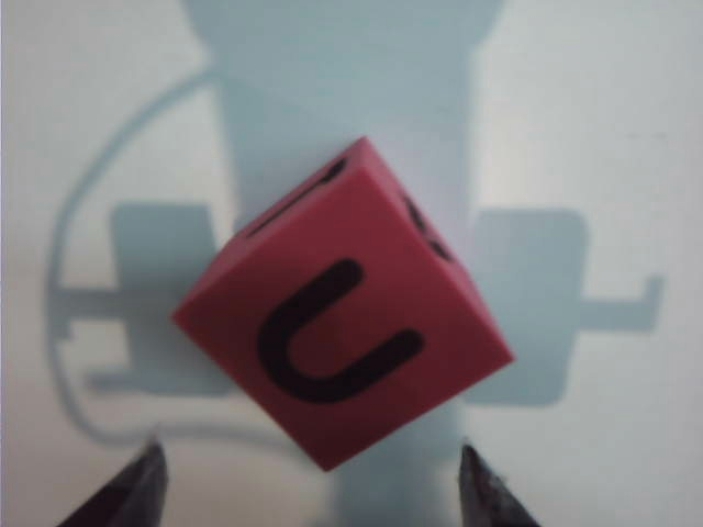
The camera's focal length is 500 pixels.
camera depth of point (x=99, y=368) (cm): 17
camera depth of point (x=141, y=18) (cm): 13
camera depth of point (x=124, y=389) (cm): 17
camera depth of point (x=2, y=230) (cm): 15
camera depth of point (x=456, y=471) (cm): 17
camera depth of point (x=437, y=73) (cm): 14
